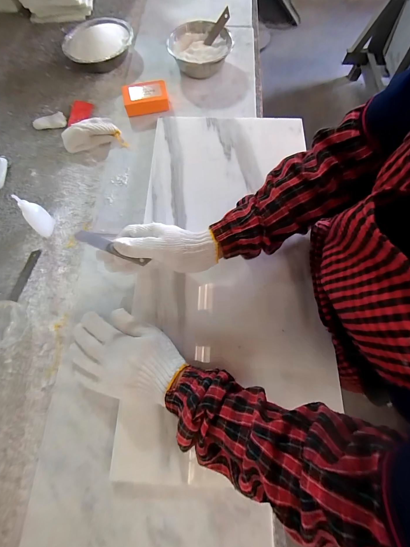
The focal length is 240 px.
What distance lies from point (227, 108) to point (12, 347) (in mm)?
598

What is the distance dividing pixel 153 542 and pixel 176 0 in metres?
1.122

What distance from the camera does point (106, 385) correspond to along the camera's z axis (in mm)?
330

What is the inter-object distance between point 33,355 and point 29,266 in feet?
0.489

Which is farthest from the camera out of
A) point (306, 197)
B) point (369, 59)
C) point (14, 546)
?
point (369, 59)

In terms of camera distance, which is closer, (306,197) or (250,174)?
(306,197)

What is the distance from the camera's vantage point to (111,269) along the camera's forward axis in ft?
1.189

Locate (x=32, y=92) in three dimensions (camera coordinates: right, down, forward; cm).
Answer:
(-41.7, -44.1, 51.6)

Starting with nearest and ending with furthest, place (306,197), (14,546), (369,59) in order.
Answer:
(306,197), (14,546), (369,59)

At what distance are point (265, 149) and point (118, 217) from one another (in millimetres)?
312

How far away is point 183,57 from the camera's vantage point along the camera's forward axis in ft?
1.599

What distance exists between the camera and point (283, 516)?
0.219 m

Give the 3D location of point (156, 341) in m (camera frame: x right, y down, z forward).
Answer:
(-0.065, 0.086, 0.323)

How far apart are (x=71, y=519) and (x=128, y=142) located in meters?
0.585

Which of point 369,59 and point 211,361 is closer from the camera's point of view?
point 211,361

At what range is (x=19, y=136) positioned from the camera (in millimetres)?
483

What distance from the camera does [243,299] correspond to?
380 millimetres

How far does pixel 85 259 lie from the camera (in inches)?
15.80

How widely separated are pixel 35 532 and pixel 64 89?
79.2cm

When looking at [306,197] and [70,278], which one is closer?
[306,197]

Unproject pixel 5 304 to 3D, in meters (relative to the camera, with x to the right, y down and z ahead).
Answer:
(-0.303, 0.043, 0.362)

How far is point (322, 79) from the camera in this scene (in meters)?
1.674

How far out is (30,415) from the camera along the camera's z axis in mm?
353
